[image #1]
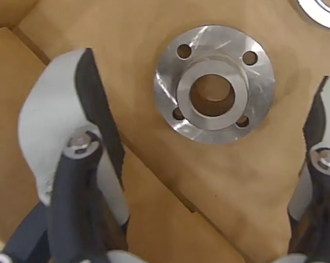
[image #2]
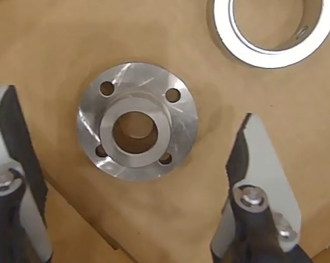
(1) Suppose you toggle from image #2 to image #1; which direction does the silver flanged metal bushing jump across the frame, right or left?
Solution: right
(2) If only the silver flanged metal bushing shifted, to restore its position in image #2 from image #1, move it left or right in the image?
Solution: left
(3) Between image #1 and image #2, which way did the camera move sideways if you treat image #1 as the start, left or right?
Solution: right
